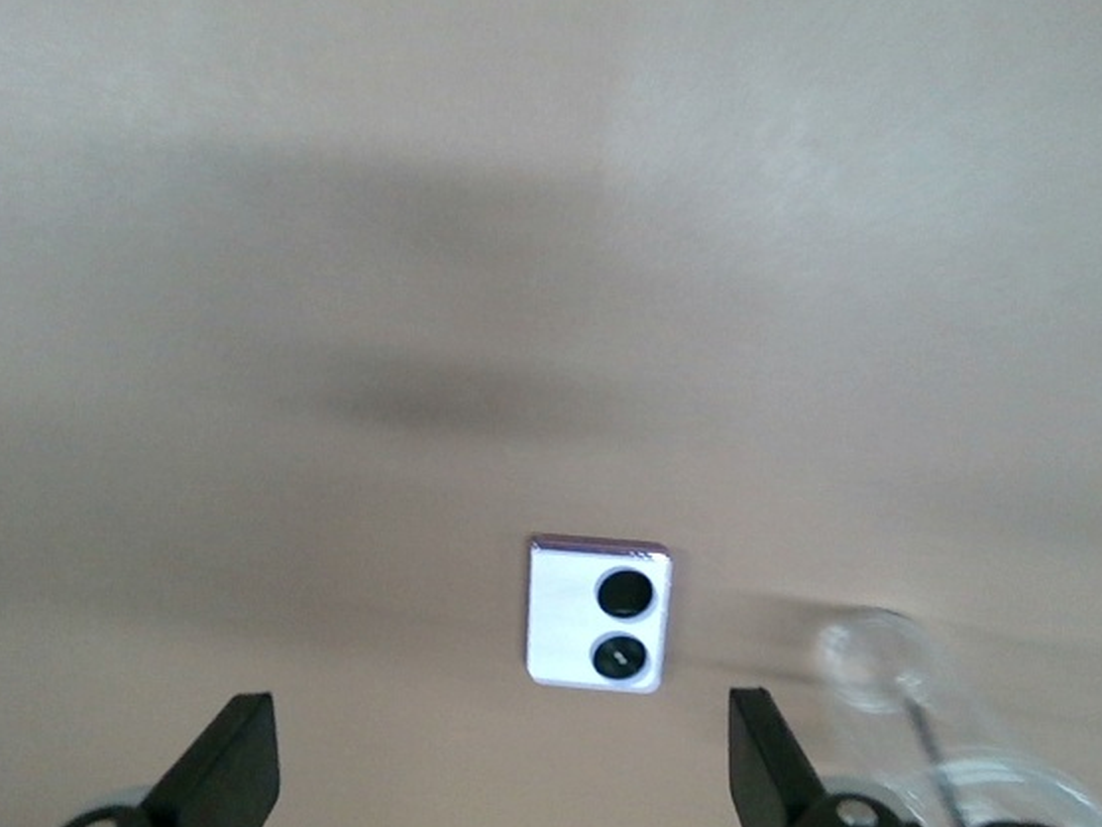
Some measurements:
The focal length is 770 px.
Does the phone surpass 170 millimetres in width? nope
